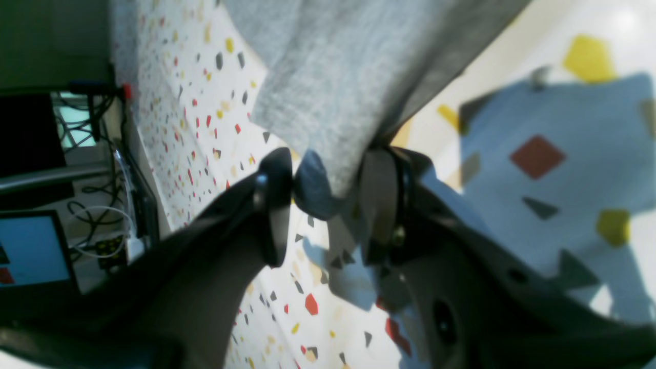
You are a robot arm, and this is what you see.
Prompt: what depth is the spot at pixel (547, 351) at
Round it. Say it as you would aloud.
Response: Four centimetres.

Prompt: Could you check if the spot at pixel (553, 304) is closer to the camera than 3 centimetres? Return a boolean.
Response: False

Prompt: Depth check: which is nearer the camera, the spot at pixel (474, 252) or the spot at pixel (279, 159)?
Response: The spot at pixel (474, 252).

